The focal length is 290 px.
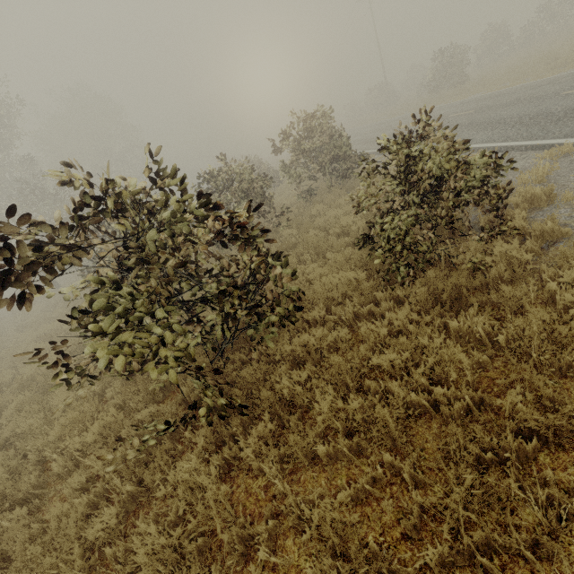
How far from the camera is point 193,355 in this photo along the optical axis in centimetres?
335

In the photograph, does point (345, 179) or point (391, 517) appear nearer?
point (391, 517)

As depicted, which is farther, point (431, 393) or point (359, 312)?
point (359, 312)

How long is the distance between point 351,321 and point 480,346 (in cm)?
182

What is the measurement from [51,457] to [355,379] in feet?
18.2

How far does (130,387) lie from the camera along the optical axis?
545 centimetres

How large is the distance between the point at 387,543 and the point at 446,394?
1550mm

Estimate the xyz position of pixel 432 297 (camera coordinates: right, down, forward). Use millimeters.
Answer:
(2245, 159, 4422)

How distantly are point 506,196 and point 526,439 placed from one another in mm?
4004

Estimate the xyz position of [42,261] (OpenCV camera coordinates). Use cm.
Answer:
(-249, -26, 293)

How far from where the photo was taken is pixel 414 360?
3.73 metres

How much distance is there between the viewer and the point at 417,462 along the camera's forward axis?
9.62ft

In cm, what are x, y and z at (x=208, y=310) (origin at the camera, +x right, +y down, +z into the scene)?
(-211, 64, 770)

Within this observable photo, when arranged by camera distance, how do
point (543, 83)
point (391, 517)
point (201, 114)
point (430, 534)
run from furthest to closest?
point (201, 114)
point (543, 83)
point (391, 517)
point (430, 534)

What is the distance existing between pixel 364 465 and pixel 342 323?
2.29 metres

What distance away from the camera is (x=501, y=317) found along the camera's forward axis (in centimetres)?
394

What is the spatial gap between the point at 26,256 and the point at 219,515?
10.6ft

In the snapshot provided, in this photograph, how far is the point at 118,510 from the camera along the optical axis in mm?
3775

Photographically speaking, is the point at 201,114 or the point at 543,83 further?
the point at 201,114

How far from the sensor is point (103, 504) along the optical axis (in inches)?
152

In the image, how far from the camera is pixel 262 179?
10.7 meters

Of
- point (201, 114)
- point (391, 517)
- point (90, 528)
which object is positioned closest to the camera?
point (391, 517)
